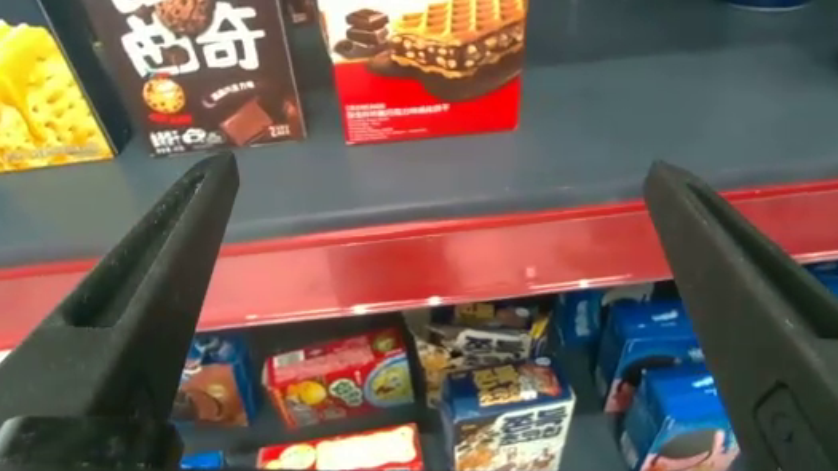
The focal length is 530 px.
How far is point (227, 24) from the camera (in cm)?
25.5
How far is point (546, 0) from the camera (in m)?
0.451
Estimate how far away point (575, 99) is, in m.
0.321
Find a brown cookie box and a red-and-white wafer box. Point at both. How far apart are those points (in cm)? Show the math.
Brown cookie box: at (182, 29), depth ≈ 25.4 cm
Red-and-white wafer box: at (430, 15), depth ≈ 25.2 cm
Gap in the image plane ≈ 12.0 cm
Depth gap = 25.4 - 25.2 = 0.2 cm
Straight-line distance = √(gap in the image plane² + depth gap²) = √(12.0² + 0.2²) = 12.0 cm
